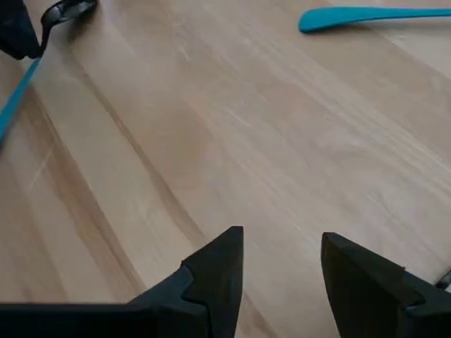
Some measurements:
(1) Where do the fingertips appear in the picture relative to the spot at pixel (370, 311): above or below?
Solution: above
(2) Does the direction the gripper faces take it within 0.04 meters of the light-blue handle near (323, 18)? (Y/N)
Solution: N
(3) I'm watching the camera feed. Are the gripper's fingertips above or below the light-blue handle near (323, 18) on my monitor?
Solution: below
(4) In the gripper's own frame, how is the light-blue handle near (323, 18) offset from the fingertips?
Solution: right: 0.040 meters, up: 0.086 meters, forward: 0.175 meters
